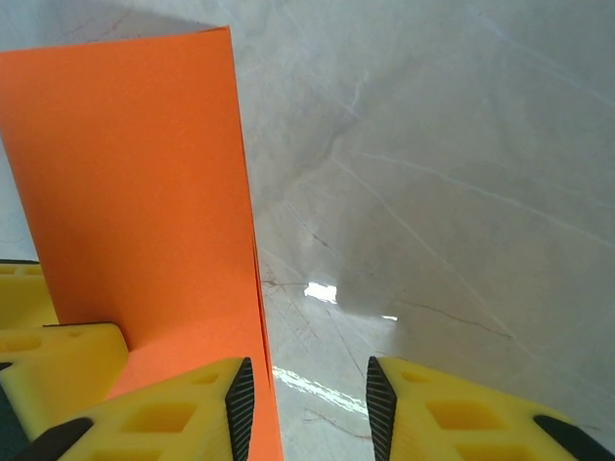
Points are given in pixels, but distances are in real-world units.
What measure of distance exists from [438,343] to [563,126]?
5.2 centimetres

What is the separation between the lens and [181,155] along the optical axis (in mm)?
109

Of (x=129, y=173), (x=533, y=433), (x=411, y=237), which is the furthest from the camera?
(x=129, y=173)

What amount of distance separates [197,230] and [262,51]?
0.055 metres

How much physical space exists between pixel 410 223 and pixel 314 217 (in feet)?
0.080

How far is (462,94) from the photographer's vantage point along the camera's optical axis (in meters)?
0.070

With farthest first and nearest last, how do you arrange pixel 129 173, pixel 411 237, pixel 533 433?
pixel 129 173 > pixel 411 237 > pixel 533 433

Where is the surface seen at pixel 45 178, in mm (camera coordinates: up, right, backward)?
(17, -86, -125)

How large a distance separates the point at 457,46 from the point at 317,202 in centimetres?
4.4

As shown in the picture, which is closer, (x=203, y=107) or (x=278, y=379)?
(x=203, y=107)

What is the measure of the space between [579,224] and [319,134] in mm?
54

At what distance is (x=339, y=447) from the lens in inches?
4.72

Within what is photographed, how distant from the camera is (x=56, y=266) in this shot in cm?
13.6

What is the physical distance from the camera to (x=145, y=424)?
0.069 meters

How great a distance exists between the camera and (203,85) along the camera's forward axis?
0.100 metres

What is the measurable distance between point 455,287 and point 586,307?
23mm

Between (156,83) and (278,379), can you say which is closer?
(156,83)

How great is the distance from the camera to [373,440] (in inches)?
3.42

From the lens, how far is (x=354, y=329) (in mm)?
101

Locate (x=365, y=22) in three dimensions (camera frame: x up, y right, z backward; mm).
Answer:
(41, 11, -75)

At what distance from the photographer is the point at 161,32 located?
0.103 meters

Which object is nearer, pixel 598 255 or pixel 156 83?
pixel 598 255

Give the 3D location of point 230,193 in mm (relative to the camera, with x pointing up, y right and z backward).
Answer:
(10, -22, -108)
